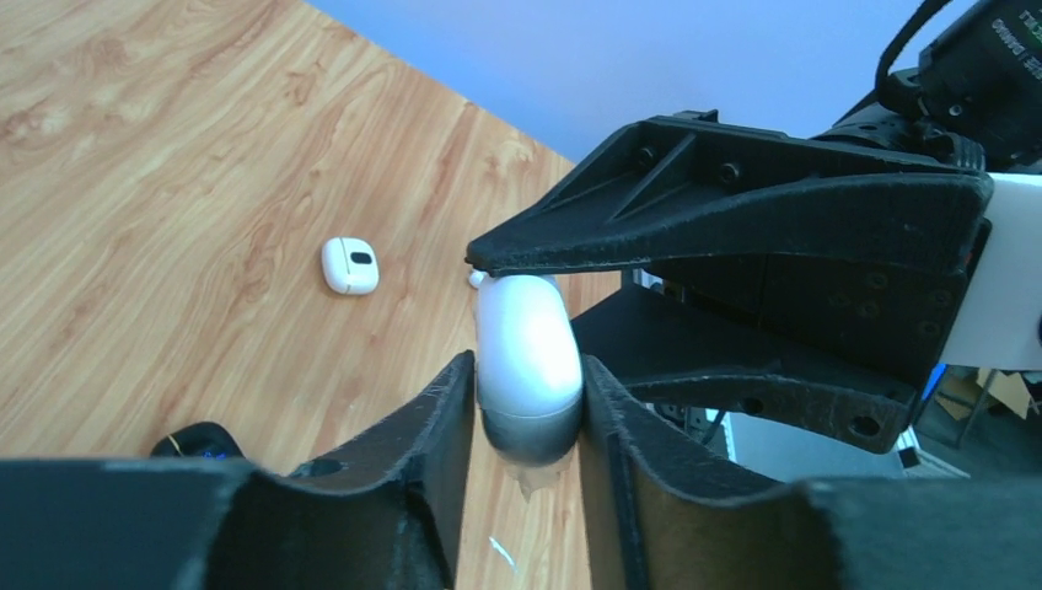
- Please work out how wide the charging case is. Report lengths in cm. Digits only.
= 4.5
- Looking at this photo, what's the depth of the charging case (cm)? Digits only.
= 44.7
- what is distance of the table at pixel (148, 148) to the camera
Report lengths in cm. Digits only.
= 43.2
